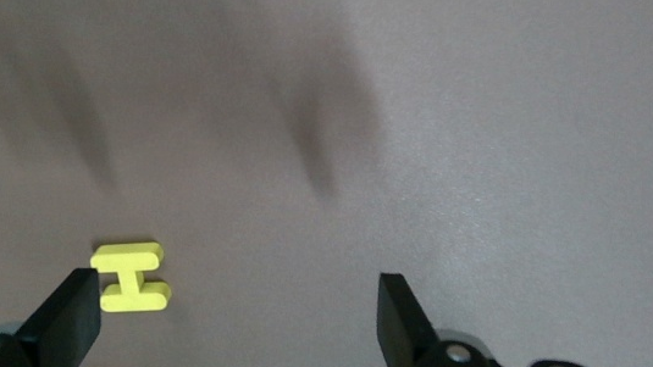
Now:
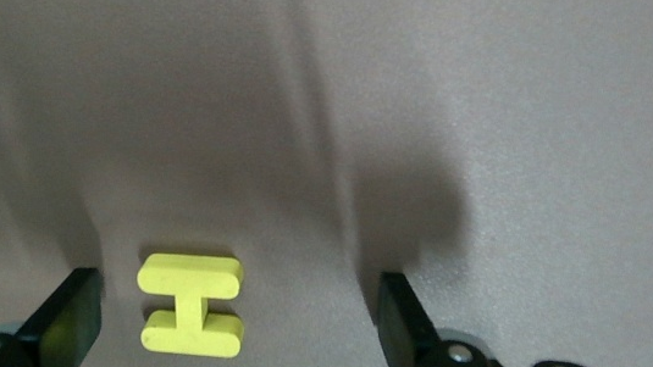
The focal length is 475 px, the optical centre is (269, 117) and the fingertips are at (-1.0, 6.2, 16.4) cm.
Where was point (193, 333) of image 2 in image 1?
[133, 296]
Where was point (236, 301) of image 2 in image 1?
[160, 271]
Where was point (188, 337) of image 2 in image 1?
[130, 299]
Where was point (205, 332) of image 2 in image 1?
[141, 294]
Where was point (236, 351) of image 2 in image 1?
[164, 305]
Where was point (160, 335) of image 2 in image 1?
[112, 300]
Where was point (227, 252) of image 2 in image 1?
[150, 239]
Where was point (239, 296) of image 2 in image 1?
[162, 267]
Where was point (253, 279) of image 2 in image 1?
[172, 255]
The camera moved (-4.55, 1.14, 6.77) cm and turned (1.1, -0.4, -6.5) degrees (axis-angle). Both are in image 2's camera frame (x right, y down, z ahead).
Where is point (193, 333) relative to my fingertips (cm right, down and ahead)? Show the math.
In image 1: (133, 296)
Lens distortion: small
With the camera's turn undone = (133, 296) rotated by (-1.1, 0.4, 6.5) degrees = (116, 290)
Shift in x = 116 - 193 = -77 px
Pixels from centre = 116 - 269 = -153 px
Depth = (focal length * move right - pixels from centre * move ahead) / shift = (475 * (-4.55) - (-153) * 6.77) / (-77) = (-2161.25 - (-1035.81)) / (-77) = -1125.44 / (-77) = 14.6 cm
Right of the camera = (x - centre x) * depth / focal length = (193 - 269) * 14.6 / 475 = -2.3 cm
Down from the camera = (y - centre y) * depth / focal length = (333 - 117) * 14.6 / 475 = 6.6 cm
Offset = (right, down, depth) - fingertips = (-2.3, 6.6, 14.6) - (-1.0, 6.2, 16.4) = (-1.3, 0.4, -1.8) cm
Between the fingers? yes
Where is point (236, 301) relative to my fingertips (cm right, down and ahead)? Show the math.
In image 1: (160, 271)
Lens distortion: small
With the camera's turn undone = (160, 271) rotated by (-1.1, 0.4, 6.5) degrees = (146, 268)
Shift in x = 146 - 236 = -90 px
Pixels from centre = 146 - 269 = -123 px
Depth = (focal length * move right - pixels from centre * move ahead) / shift = (475 * (-4.55) - (-123) * 6.77) / (-90) = (-2161.25 - (-832.71)) / (-90) = -1328.54 / (-90) = 14.8 cm
Right of the camera = (x - centre x) * depth / focal length = (236 - 269) * 14.8 / 475 = -1.0 cm
Down from the camera = (y - centre y) * depth / focal length = (301 - 117) * 14.8 / 475 = 5.7 cm
Offset = (right, down, depth) - fingertips = (-1.0, 5.7, 14.8) - (-1.0, 6.2, 16.4) = (0.0, -0.5, -1.6) cm
Between the fingers? yes
